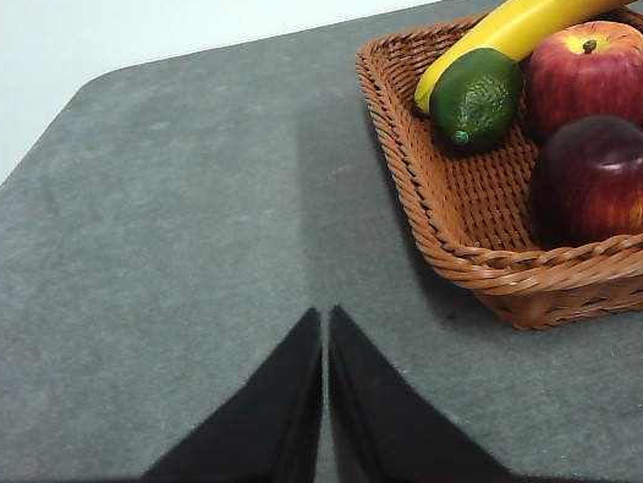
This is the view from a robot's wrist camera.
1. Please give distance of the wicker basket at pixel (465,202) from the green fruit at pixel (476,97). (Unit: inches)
That's roughly 2.6 in.
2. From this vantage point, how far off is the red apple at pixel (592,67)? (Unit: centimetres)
About 30.7 cm.
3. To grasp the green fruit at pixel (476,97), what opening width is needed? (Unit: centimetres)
That'd be about 5.3 cm.
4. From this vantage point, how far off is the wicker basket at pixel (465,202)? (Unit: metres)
About 0.330 m from the camera.
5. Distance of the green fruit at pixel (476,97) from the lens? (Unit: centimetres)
Close to 34.1 cm.
